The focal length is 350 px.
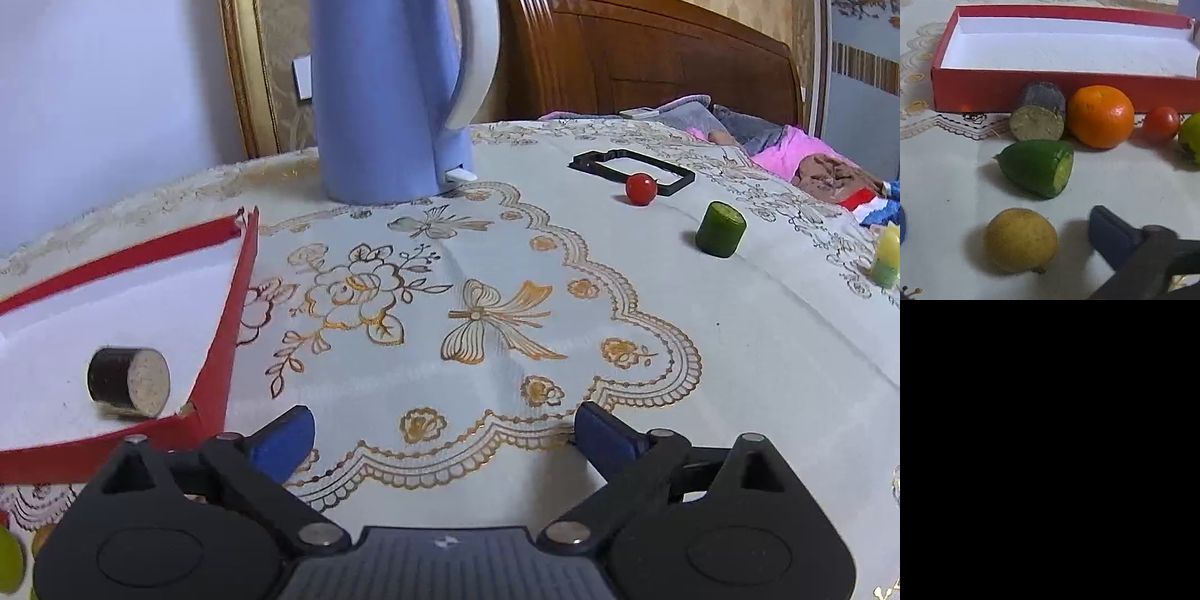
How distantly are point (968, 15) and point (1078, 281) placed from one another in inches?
12.78

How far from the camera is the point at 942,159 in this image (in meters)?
0.198

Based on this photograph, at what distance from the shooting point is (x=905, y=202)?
165mm

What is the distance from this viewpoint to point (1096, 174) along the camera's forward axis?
7.90 inches

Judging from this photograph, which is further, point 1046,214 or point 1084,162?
point 1084,162

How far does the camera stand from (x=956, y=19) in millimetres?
349

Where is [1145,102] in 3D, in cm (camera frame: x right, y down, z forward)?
(7.2, -3.4, 25.2)

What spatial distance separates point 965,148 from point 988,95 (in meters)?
0.045

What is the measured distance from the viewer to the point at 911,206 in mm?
164

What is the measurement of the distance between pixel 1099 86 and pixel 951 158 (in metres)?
0.104

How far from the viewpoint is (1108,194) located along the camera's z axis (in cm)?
18.7

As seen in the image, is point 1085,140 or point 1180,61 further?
point 1180,61

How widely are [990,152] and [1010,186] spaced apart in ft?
0.109

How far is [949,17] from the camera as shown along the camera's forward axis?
0.443 m

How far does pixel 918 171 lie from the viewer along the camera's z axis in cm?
18.6

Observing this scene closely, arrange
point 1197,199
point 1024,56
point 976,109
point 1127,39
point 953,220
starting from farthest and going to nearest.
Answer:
point 1127,39 > point 1024,56 > point 976,109 > point 1197,199 > point 953,220

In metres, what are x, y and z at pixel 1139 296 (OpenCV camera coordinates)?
(0.020, 0.032, 0.069)

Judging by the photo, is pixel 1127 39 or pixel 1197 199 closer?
pixel 1197 199

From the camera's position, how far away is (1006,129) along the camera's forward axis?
8.98 inches

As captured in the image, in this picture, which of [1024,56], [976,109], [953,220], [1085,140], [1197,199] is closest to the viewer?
[953,220]

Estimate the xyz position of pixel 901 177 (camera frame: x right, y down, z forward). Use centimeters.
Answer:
(-8.2, 1.6, 18.1)

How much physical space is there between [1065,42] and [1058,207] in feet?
0.796

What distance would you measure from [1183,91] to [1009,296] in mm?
196
